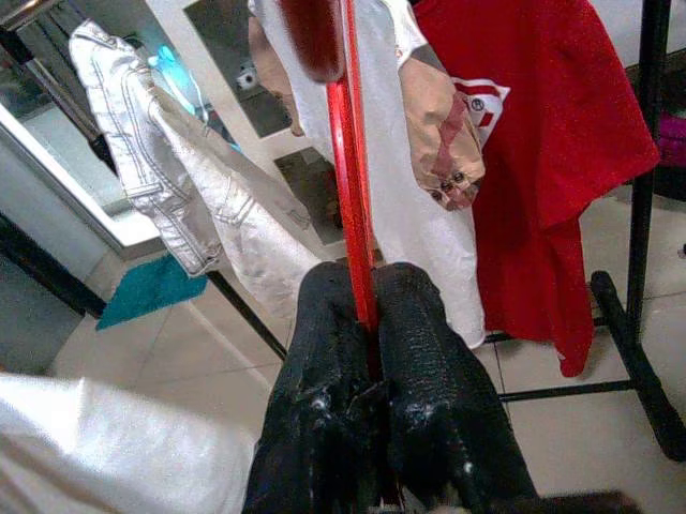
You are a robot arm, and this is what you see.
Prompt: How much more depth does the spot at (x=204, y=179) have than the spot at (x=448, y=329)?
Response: 41.9 cm

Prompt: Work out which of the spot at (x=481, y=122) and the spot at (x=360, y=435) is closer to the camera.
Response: The spot at (x=360, y=435)

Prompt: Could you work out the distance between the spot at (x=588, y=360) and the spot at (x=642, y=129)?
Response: 62.9 cm

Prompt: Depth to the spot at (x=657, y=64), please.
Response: 49.5 cm

